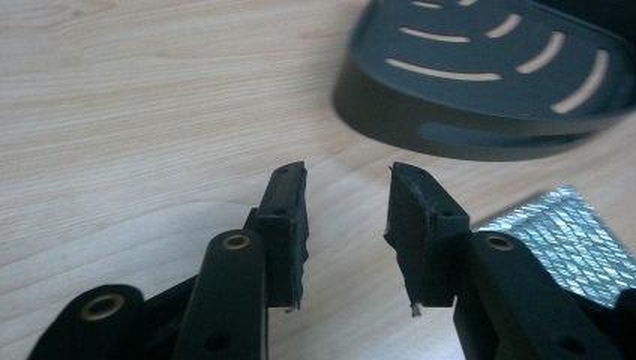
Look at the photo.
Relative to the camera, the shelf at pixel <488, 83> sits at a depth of 230 millimetres.
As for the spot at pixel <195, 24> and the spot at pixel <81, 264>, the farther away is the spot at pixel <195, 24>.
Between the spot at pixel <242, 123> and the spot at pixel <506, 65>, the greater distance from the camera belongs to the spot at pixel <506, 65>.
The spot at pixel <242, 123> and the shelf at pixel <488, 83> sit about 176 millimetres from each other.
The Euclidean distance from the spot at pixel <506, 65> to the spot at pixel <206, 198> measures 237 millimetres.
